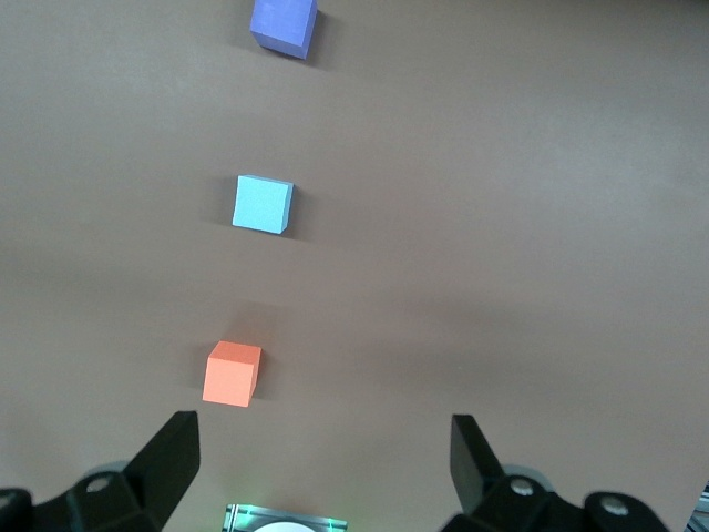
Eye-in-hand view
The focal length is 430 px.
Suppose the fingers open to 10 centimetres. Is the orange block at pixel (233, 362) narrow enough to slip between them? (Y/N)
Y
With the blue block at pixel (281, 22) as the fixed target, is the orange block at pixel (233, 362) moved down or up in the image?
up
Tell me: right or left, which way does the orange block at pixel (233, 362) have to move to be centred across the width of the photo?
right
